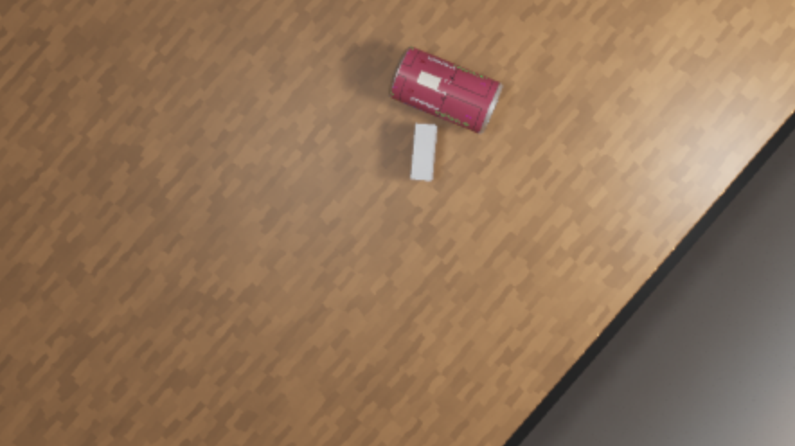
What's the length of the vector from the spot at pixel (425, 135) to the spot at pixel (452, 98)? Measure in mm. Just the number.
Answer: 58
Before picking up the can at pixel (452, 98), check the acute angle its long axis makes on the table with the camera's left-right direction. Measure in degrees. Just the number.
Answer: 22
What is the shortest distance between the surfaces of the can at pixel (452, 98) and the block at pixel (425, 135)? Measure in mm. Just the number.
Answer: 10
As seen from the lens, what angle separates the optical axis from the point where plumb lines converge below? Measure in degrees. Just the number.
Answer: 7
